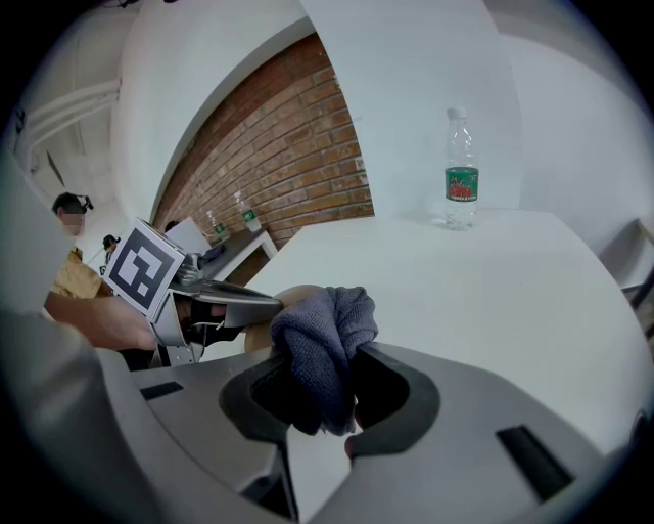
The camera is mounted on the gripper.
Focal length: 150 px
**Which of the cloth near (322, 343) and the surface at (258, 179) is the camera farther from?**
surface at (258, 179)

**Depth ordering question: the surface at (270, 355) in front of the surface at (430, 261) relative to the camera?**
Yes.

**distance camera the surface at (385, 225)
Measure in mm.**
358

